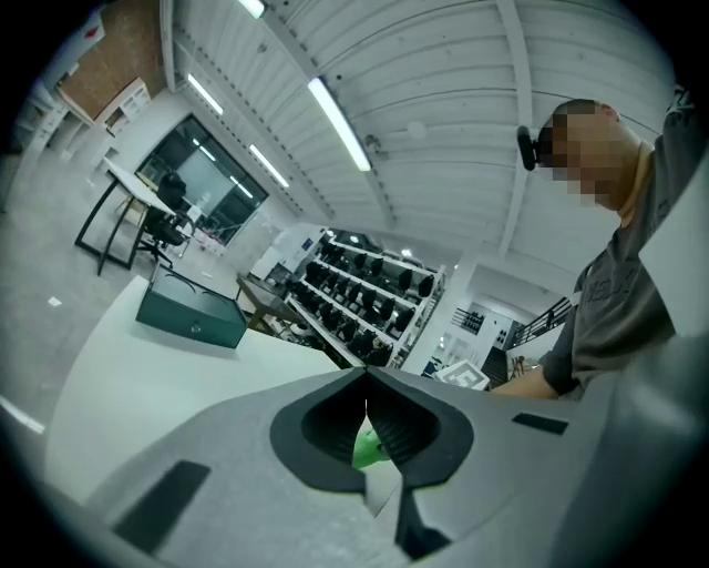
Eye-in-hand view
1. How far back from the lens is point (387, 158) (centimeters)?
194.8 cm.
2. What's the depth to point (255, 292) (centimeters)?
145.5 cm.
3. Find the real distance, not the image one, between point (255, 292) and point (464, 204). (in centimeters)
268.0 cm.
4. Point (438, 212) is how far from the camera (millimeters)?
2313 mm.
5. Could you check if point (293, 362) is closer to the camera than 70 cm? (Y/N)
Y.
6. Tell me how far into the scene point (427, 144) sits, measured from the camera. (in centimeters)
148.5 cm.
